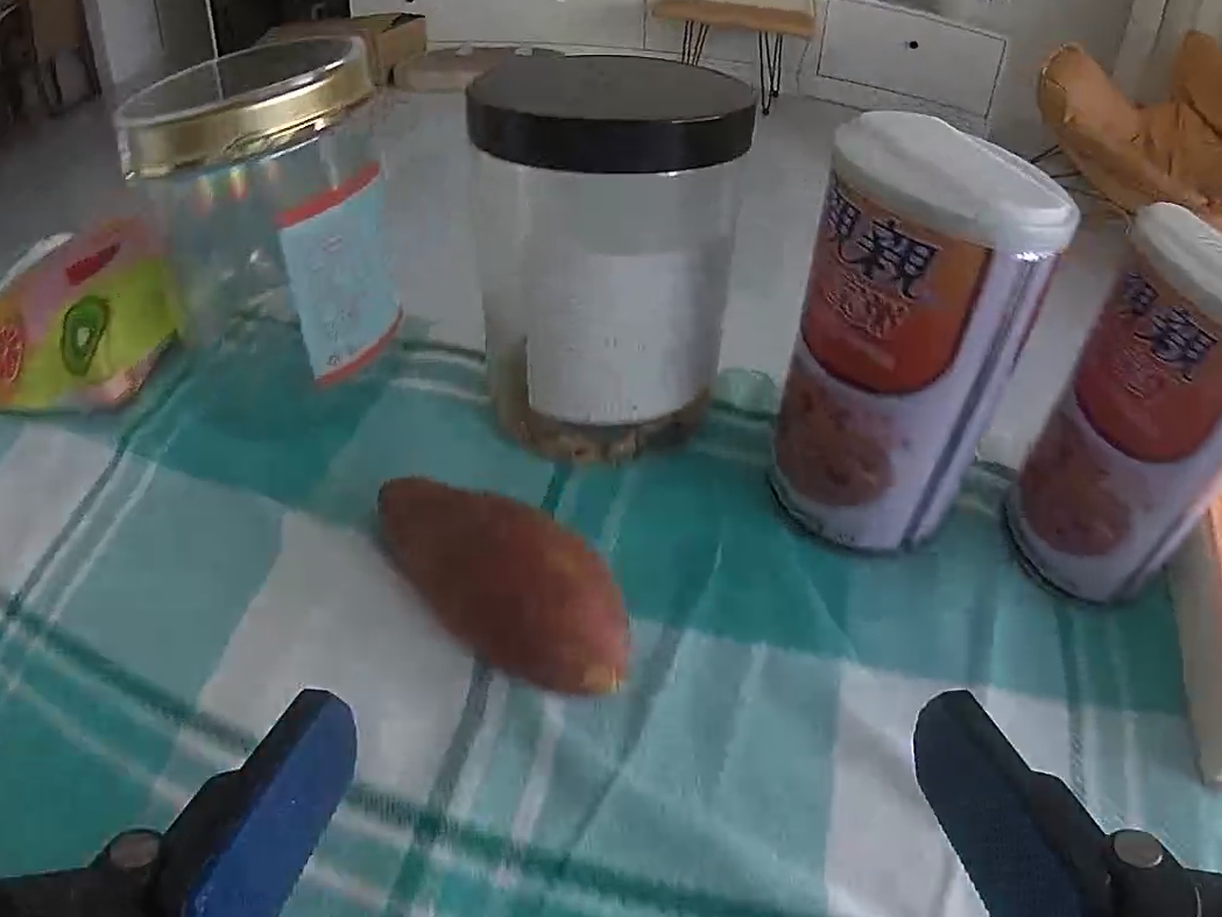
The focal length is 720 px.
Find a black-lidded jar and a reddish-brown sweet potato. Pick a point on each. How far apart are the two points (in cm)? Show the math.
Black-lidded jar: at (611, 255), depth ~ 17.6 cm
Reddish-brown sweet potato: at (506, 587), depth ~ 16.3 cm
Gap across the image ~ 8.6 cm
Depth gap = 17.6 - 16.3 = 1.3 cm
Distance = sqrt(gap across the image**2 + depth gap**2) = sqrt(8.6**2 + 1.3**2) = 8.7 cm
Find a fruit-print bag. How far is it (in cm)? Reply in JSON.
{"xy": [63, 337], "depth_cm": 22.2}
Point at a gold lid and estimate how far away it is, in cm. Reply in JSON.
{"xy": [253, 134], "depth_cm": 16.7}
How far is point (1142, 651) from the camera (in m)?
0.193
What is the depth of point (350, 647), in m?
0.186
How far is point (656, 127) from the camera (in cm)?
15.8
